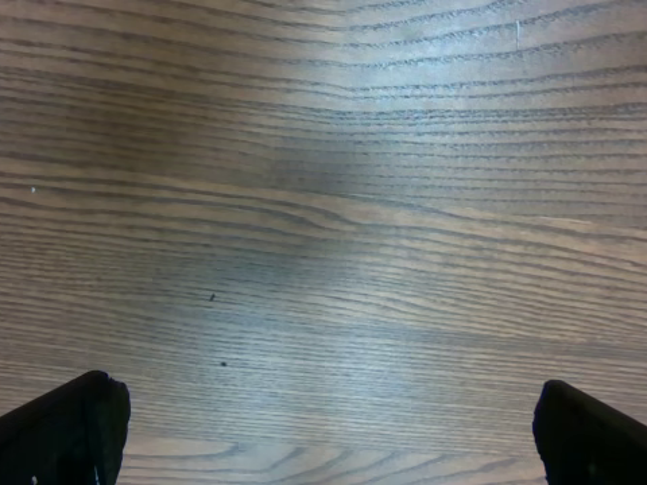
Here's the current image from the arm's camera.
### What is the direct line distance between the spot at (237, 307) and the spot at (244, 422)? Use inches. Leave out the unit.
3.1

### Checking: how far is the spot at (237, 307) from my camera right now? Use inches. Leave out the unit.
9.3

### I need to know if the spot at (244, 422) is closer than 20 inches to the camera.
Yes

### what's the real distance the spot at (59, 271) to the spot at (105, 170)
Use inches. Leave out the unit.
2.4

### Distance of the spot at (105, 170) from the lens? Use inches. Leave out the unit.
8.2

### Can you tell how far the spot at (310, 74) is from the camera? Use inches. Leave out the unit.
7.8

